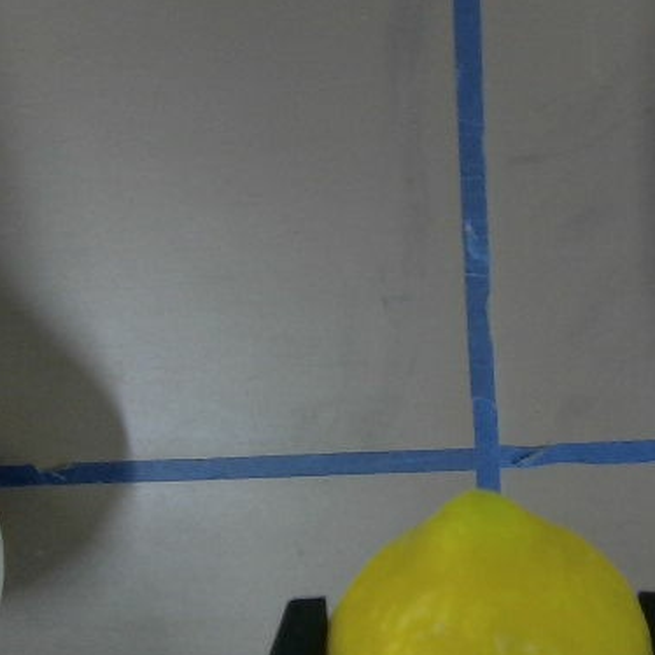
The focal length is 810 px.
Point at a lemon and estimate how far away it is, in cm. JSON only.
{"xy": [489, 641], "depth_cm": 11.8}
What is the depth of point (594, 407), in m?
0.33
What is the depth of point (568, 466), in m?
0.33
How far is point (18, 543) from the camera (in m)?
0.35
